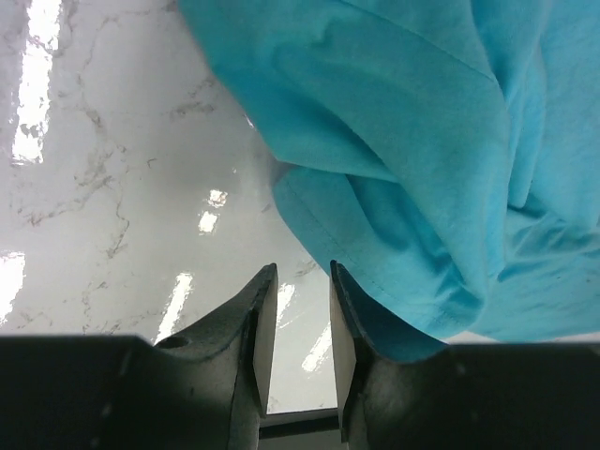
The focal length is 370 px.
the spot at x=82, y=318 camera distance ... 17.6 centimetres
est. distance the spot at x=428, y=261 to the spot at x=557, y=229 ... 17.5 centimetres
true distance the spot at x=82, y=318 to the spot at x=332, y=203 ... 13.2 centimetres
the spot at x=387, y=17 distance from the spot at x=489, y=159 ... 6.1 centimetres
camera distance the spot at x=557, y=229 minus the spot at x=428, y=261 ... 10.9 centimetres
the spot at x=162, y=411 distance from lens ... 4.5 centimetres
